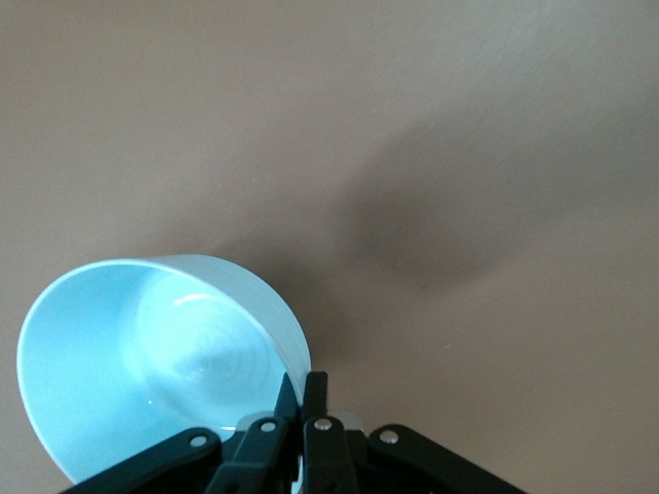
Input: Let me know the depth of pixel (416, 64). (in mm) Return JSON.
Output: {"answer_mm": 279}
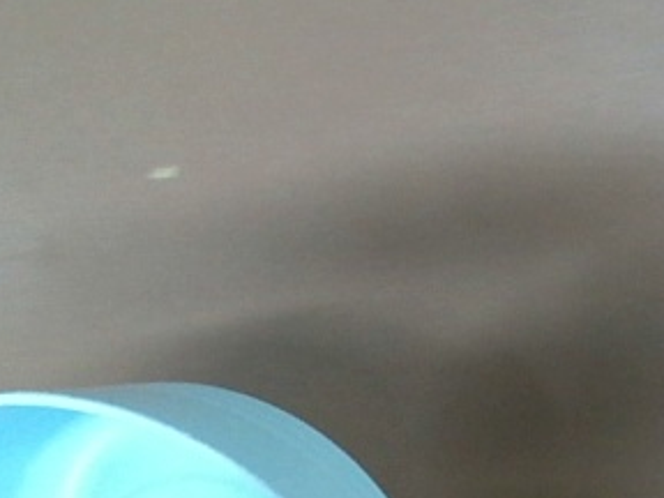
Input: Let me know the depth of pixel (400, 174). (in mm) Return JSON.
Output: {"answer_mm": 273}
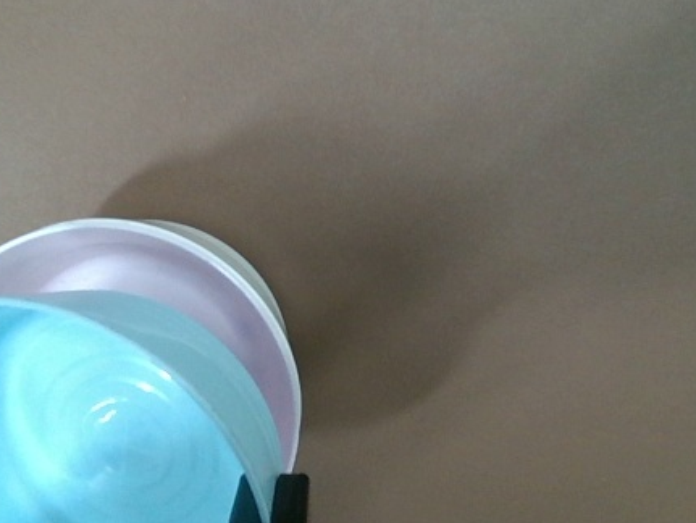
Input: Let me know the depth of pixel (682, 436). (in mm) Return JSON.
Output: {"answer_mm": 247}
